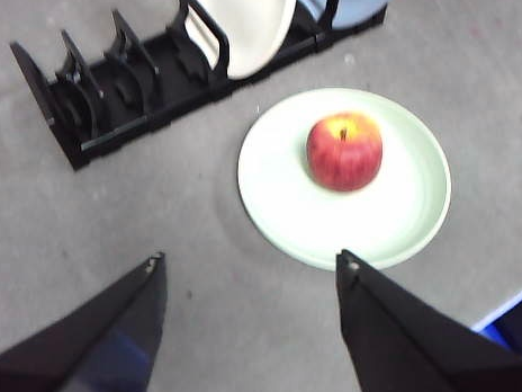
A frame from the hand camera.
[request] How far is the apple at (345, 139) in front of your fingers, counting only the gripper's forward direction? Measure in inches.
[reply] ~13 in
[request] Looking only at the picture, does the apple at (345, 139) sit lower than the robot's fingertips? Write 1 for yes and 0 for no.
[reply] 0
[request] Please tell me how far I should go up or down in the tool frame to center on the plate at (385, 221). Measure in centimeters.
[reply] 15 cm down
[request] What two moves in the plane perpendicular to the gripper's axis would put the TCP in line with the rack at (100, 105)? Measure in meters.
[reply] 0.15 m to the left; 0.05 m down
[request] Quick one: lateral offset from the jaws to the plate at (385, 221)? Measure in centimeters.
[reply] 12 cm to the right
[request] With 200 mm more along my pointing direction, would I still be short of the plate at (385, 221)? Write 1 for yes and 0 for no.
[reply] 1
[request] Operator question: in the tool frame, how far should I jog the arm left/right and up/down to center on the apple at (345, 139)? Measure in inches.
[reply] 3 in to the right; 3 in down
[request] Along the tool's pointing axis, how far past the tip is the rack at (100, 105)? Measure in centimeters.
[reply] ~38 cm
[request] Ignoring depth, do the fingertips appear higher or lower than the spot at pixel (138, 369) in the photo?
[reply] higher
